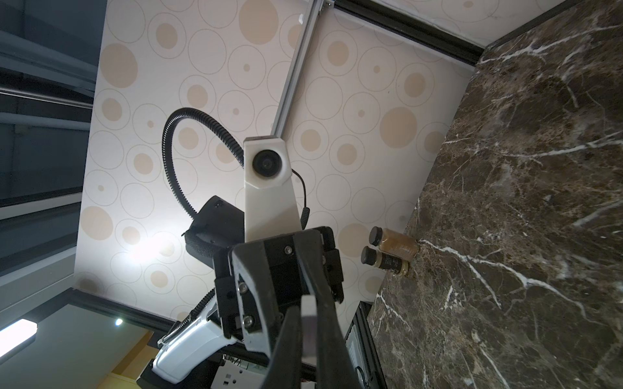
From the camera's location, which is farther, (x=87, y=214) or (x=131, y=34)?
(x=87, y=214)

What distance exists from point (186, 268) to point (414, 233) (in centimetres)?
69.6

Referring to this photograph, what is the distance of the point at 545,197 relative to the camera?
0.280 meters

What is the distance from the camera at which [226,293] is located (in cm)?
17.4

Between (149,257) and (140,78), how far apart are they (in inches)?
19.69

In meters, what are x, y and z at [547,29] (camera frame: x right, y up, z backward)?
(0.387, 0.251, -0.356)

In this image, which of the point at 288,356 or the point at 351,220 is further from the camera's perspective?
the point at 351,220

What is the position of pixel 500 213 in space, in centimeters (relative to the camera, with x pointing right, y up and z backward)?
(29.1, -2.9, -33.4)

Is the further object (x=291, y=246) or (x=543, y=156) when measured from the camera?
(x=543, y=156)

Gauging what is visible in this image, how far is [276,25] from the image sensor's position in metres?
0.564

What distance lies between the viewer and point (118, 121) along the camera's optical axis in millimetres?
619

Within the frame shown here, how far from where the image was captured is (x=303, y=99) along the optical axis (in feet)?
1.968

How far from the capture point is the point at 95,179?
2.146ft

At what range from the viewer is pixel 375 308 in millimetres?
614

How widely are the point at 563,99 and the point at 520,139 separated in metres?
0.062

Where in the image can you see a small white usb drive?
[309,332]

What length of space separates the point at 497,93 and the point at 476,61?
0.195 m

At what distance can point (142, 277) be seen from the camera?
716 mm
